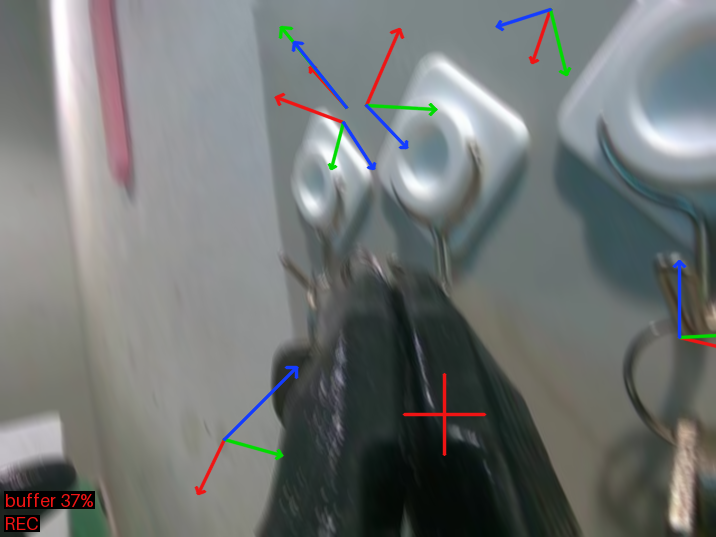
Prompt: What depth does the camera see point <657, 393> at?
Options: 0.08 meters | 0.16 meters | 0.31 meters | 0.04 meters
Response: 0.08 meters

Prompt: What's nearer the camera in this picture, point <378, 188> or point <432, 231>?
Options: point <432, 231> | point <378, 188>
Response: point <432, 231>

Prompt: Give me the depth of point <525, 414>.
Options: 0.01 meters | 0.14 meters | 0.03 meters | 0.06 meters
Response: 0.06 meters

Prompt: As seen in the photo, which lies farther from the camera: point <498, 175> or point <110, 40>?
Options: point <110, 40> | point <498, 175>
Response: point <110, 40>

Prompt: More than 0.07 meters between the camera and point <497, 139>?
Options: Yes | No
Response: Yes

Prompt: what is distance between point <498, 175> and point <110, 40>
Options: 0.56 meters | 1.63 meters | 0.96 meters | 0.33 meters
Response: 0.56 meters

